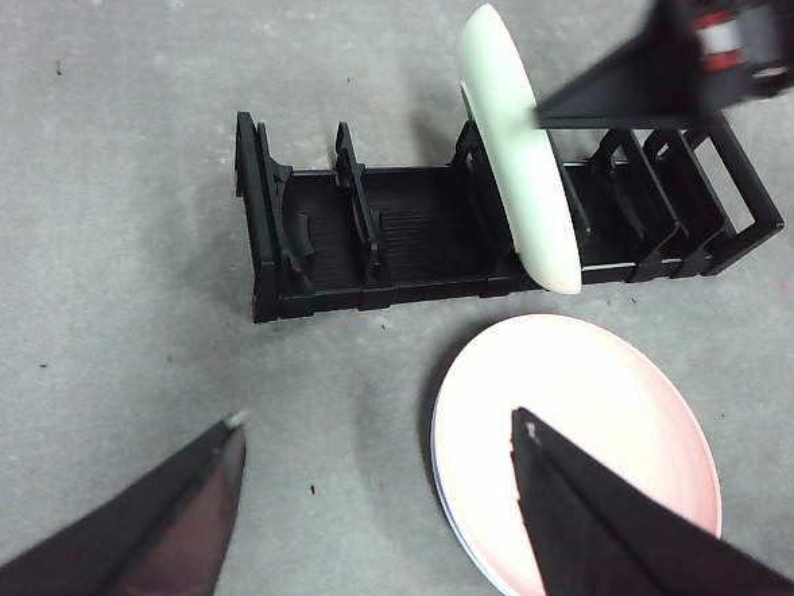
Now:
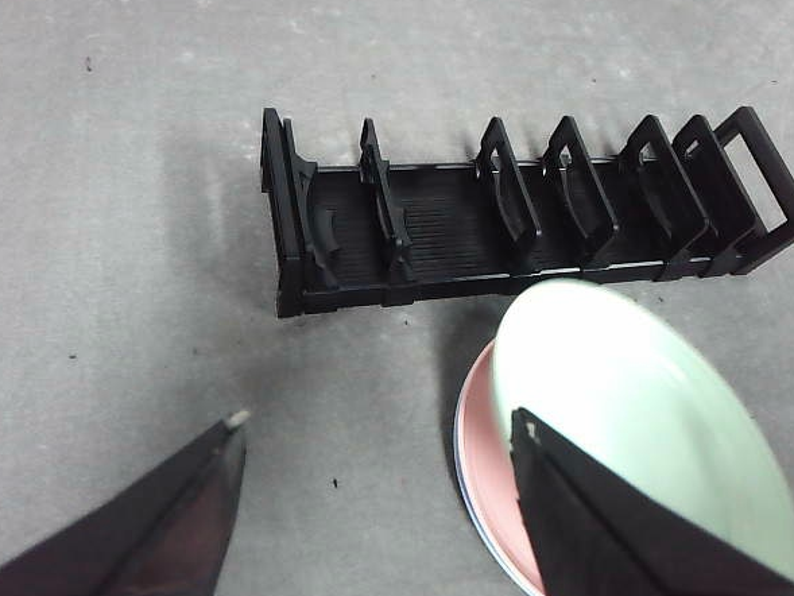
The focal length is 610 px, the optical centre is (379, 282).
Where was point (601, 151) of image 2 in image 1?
[574, 154]
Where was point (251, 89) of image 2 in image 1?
[225, 93]
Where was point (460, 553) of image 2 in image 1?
[438, 556]
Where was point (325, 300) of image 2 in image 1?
[301, 304]
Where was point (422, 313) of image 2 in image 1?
[399, 316]
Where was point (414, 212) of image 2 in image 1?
[390, 215]
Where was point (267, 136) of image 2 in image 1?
[241, 141]
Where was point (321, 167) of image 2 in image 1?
[296, 171]
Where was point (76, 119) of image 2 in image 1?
[45, 123]
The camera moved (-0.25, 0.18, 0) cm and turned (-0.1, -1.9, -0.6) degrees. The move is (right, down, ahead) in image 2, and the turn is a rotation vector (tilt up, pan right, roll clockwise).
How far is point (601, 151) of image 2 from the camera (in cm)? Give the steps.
Match in image 1: (574, 154)
Lens distortion: small
Corrected for the turn = (574, 154) rotated by (0.1, 1.9, 0.6) degrees = (598, 154)
Disparity in x = 598 - 601 = -3 px, too small to triangulate
Estimated depth ≈ 56.2 cm
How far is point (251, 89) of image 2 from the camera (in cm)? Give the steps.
Match in image 1: (225, 93)
Lens distortion: small
Corrected for the turn = (225, 93) rotated by (0.1, 1.9, 0.6) degrees = (248, 92)
Disparity in x = 248 - 251 = -3 px, too small to triangulate
Estimated depth ≈ 51.3 cm
